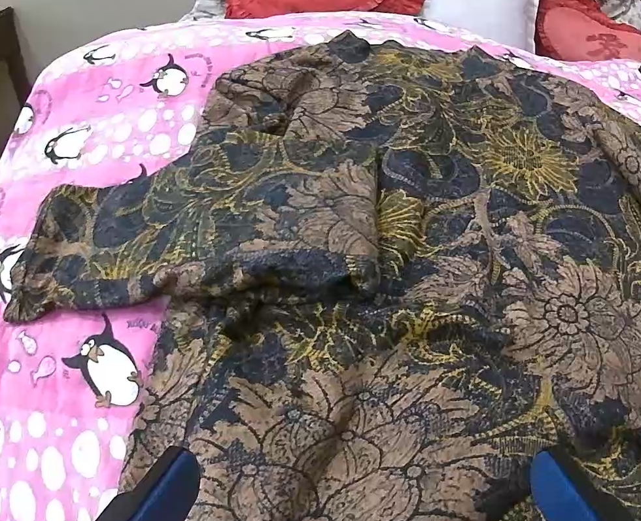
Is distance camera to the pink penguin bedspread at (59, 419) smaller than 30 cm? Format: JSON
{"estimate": true}
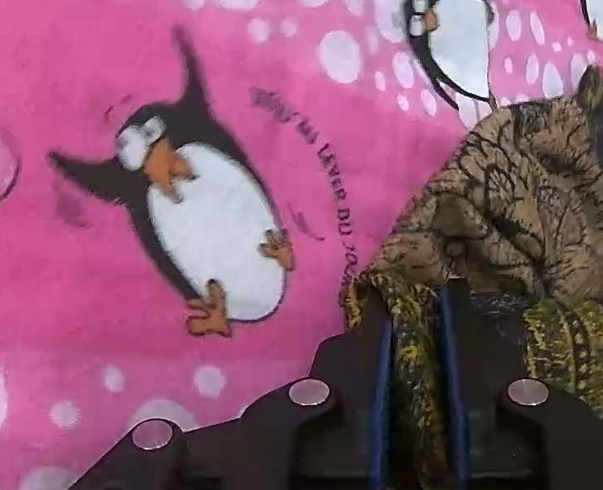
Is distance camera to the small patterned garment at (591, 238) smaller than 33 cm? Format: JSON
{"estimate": true}
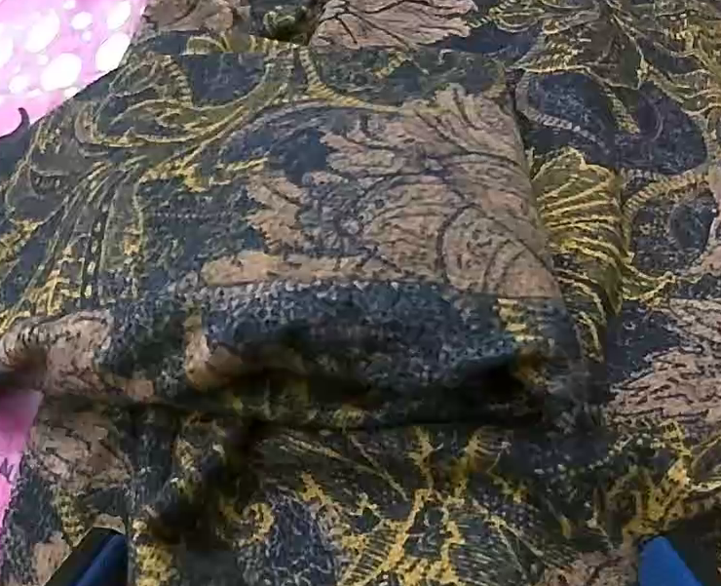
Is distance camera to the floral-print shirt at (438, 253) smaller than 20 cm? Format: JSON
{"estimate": true}
